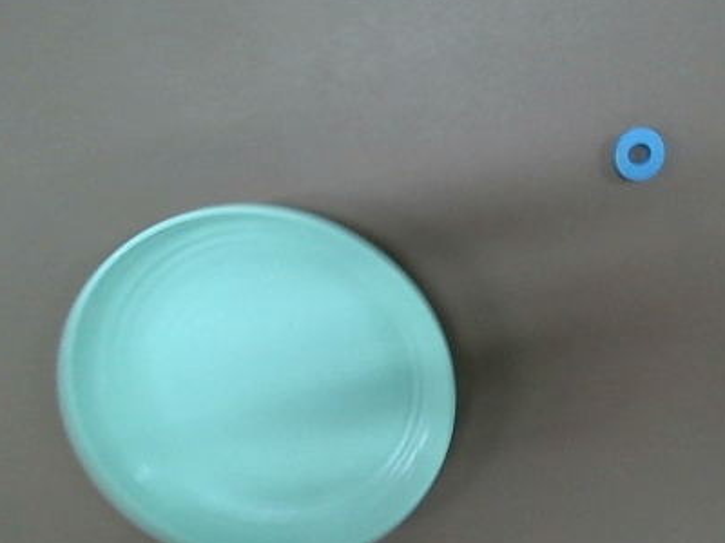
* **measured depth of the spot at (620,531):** 387 millimetres
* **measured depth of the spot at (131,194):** 371 millimetres
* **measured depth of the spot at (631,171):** 341 millimetres
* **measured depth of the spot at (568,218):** 353 millimetres
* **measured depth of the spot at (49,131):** 368 millimetres
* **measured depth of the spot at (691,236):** 349 millimetres
